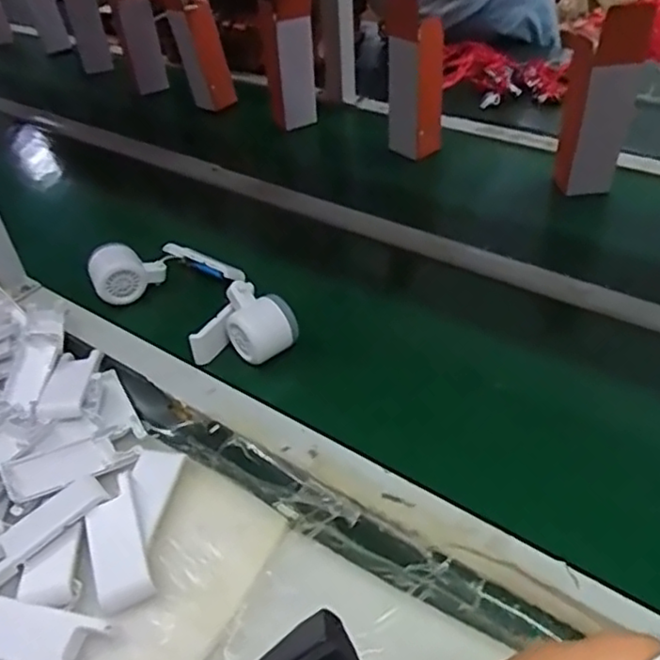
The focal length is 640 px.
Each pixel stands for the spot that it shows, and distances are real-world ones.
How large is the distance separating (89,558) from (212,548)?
0.289 feet

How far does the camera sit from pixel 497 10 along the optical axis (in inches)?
51.04

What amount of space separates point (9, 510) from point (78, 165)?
2.547 ft

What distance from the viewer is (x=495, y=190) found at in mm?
1055

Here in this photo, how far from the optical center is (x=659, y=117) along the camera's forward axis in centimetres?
103.0

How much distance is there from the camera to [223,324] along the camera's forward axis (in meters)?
0.64

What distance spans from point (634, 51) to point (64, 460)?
2.577 feet

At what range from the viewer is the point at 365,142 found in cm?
109.6

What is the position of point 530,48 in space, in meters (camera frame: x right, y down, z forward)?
(0.419, -0.588, 1.332)

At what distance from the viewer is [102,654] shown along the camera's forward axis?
0.42 m

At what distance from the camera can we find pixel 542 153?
102.1 centimetres

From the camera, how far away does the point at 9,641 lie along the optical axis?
1.390 feet

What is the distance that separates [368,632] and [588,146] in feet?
2.22

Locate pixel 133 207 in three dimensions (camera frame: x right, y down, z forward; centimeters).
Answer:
(-32.1, -20.0, 103.8)

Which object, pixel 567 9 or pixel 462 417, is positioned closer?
pixel 462 417

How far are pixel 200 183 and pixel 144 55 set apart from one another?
0.42m

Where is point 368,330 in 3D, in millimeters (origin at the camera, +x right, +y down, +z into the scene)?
(50, 1, 831)

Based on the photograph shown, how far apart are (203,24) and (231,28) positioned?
0.562 ft

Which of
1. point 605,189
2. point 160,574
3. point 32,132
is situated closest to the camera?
point 160,574

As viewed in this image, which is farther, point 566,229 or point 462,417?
point 566,229

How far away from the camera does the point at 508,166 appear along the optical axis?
104.4cm

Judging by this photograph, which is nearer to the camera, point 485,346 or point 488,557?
point 488,557

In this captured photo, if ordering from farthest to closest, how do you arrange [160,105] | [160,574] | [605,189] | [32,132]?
[160,105]
[32,132]
[605,189]
[160,574]
